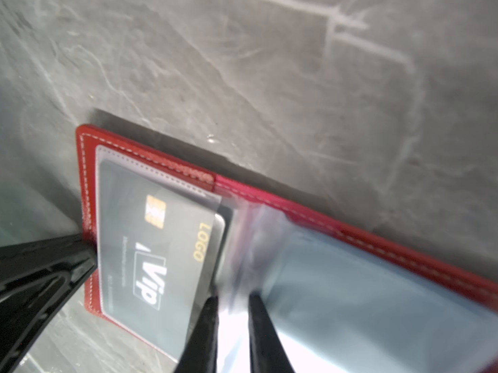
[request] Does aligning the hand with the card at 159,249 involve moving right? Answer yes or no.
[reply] no
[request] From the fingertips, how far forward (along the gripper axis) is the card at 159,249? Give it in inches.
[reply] Counting only the direction the gripper points, the card at 159,249 is ahead of the jaw tips by 0.5 inches.
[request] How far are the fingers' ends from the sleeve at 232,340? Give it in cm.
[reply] Distance from the claw tips to the sleeve at 232,340 is estimated at 1.8 centimeters.
